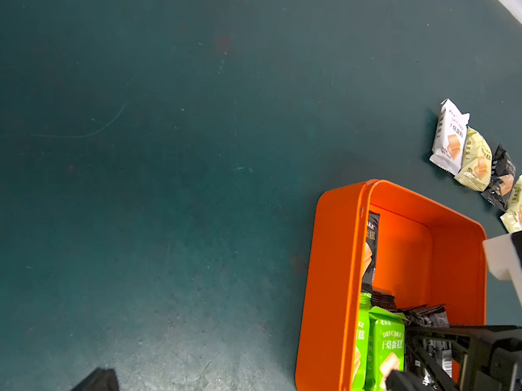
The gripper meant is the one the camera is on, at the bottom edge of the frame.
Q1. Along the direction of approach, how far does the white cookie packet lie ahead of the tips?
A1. 30.9 cm

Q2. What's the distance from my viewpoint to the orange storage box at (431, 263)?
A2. 32.9 cm

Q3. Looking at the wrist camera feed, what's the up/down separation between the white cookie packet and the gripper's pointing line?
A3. Up 2.8 cm

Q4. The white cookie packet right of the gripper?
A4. Yes

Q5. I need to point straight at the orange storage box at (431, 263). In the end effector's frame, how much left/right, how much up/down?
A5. Right 20.5 cm; down 9.4 cm

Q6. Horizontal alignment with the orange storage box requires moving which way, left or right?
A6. Right

